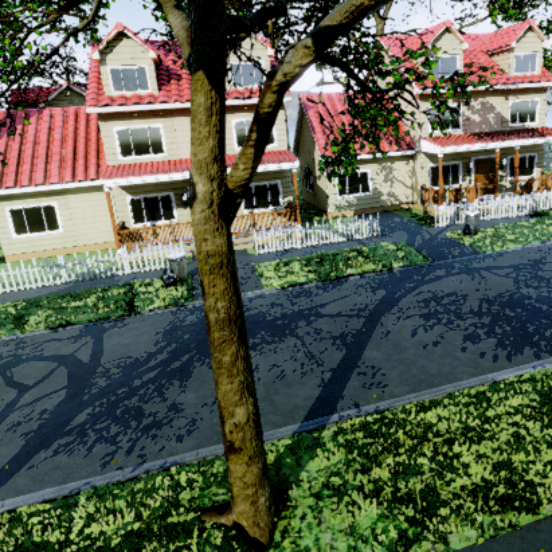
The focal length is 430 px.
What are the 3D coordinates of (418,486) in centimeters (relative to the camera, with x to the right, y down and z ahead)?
(201, 290, 607)

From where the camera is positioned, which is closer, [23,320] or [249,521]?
[249,521]

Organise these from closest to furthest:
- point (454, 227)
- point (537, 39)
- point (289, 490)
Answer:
point (289, 490)
point (454, 227)
point (537, 39)

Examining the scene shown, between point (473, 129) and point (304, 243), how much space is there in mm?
11978

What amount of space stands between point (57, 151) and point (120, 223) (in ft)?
14.6

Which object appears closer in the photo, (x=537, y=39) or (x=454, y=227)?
(x=454, y=227)

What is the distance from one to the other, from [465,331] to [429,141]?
44.5 ft

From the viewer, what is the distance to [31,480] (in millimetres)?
7605

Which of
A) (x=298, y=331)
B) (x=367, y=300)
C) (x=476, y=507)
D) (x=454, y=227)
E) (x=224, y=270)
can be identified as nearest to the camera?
(x=224, y=270)

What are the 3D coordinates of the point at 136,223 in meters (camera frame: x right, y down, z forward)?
(-6.22, -2.49, 20.24)

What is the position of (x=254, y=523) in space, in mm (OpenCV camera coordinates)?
(-223, 3052, 5735)

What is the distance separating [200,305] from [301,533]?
8876mm

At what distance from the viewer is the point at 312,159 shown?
78.9 feet

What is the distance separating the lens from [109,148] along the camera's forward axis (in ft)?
62.4

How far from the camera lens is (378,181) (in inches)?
887

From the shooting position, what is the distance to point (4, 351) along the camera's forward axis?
12.4 m

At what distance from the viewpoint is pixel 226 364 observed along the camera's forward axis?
16.3 ft

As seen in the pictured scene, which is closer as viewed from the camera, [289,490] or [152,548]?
[152,548]

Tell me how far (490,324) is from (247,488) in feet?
24.6

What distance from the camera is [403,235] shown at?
18.5 meters

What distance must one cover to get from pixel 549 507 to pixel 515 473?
62 cm

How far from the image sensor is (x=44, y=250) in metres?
20.8

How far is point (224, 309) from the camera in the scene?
4729 millimetres
